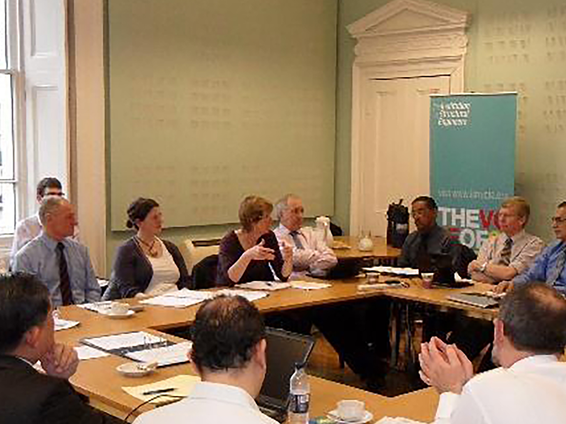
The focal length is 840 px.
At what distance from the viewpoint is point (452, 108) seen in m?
7.61

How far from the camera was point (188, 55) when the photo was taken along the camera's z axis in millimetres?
7844

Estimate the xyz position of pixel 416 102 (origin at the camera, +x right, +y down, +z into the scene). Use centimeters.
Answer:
(134, -109, 837)

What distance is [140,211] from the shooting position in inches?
217

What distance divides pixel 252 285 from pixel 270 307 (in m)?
0.73

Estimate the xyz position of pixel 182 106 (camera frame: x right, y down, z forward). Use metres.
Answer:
(-0.91, -0.97, 7.82)

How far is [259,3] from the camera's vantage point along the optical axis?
8.37 metres

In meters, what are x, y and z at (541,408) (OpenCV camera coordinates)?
(0.56, 0.43, 1.79)

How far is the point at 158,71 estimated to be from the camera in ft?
25.1

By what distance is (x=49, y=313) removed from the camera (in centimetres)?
234

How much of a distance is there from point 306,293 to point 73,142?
2.89 meters

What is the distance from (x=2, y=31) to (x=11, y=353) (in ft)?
18.6

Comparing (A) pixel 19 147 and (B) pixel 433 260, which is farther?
(A) pixel 19 147

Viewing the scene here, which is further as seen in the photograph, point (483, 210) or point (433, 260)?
point (483, 210)

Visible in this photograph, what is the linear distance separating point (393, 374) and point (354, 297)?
4.11ft

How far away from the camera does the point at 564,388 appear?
6.02ft

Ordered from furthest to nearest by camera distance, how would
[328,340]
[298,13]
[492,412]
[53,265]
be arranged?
[298,13] > [328,340] > [53,265] > [492,412]

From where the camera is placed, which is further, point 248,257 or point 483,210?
point 483,210

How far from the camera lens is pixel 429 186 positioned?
8222 mm

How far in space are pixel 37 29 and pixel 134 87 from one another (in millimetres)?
906

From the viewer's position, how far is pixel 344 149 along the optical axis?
9.10 m

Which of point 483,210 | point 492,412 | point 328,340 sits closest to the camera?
point 492,412

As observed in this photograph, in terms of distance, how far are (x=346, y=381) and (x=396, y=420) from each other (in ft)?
11.5
